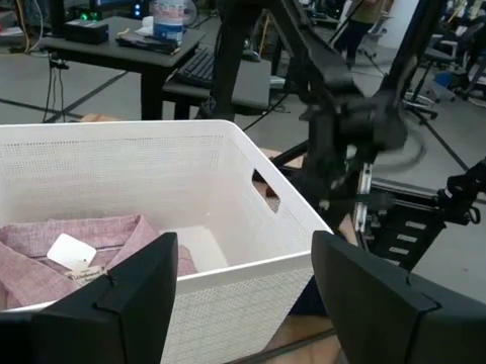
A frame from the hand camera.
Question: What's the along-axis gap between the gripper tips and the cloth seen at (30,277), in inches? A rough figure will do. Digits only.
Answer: 9

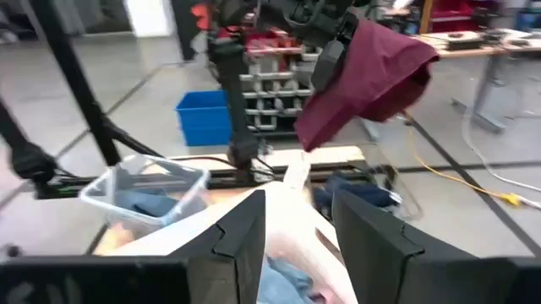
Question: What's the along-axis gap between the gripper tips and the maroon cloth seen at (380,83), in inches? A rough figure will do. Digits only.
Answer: 9

